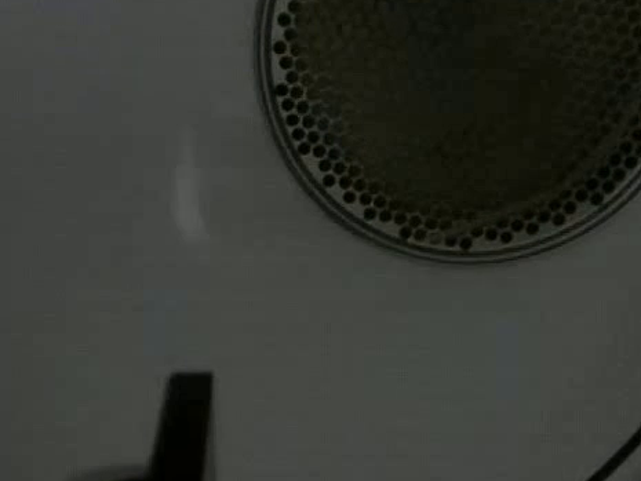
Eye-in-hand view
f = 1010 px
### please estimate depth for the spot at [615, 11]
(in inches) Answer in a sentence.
From the viewpoint of this photo, the spot at [615, 11] is 18.7in away.

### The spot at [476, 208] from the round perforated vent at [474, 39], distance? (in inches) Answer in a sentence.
The vector from the spot at [476, 208] to the round perforated vent at [474, 39] has a length of 3.2in.

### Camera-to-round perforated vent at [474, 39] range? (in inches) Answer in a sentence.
From where the picture was taken, the round perforated vent at [474, 39] is about 18.9in away.

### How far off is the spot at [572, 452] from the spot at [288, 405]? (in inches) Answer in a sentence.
The Euclidean distance from the spot at [288, 405] to the spot at [572, 452] measures 5.7in.

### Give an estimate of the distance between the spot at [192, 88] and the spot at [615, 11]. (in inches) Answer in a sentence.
distance from the spot at [192, 88] to the spot at [615, 11] is roughly 7.8in

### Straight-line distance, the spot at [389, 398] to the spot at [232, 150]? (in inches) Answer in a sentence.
The distance of the spot at [389, 398] from the spot at [232, 150] is about 5.9in.

